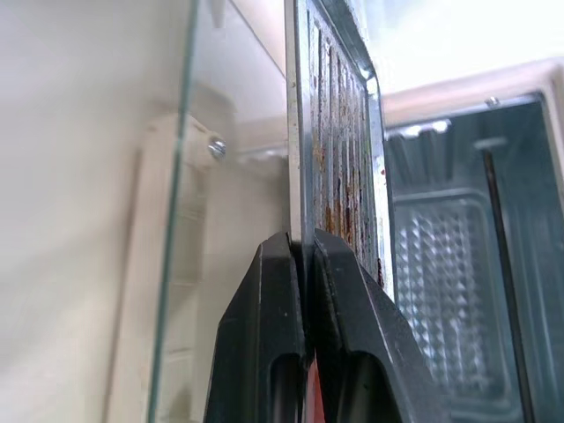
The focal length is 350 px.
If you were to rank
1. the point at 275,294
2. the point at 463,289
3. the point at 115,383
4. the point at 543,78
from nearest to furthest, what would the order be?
the point at 275,294, the point at 115,383, the point at 543,78, the point at 463,289

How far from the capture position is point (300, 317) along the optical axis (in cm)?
6.4

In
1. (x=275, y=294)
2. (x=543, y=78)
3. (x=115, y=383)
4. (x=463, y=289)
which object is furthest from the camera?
(x=463, y=289)

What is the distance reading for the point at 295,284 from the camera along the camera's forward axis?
0.07 meters

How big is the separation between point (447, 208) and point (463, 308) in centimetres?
10.7

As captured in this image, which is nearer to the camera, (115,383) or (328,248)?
(328,248)

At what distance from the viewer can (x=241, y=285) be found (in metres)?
0.07

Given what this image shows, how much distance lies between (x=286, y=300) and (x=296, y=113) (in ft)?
0.15

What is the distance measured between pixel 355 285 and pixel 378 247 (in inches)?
4.74

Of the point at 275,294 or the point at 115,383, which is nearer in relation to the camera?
the point at 275,294

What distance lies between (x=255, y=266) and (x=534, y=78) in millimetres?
238

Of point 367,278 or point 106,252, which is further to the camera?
point 106,252

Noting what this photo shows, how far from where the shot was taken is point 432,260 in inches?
15.05

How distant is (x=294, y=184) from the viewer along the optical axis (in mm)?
86

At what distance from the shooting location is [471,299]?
0.36 meters

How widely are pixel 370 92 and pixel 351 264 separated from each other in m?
0.16

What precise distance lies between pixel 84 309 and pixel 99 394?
0.118 feet

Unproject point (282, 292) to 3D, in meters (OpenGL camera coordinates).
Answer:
(0.001, -0.016, -0.068)

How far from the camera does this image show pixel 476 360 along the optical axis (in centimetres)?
34.6

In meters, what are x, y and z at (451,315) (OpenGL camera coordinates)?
(0.186, -0.112, -0.368)

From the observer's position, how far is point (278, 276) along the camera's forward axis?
0.236 ft

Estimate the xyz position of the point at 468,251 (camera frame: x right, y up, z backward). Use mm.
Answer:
(201, -43, -363)

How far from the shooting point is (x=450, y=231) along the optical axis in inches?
14.74
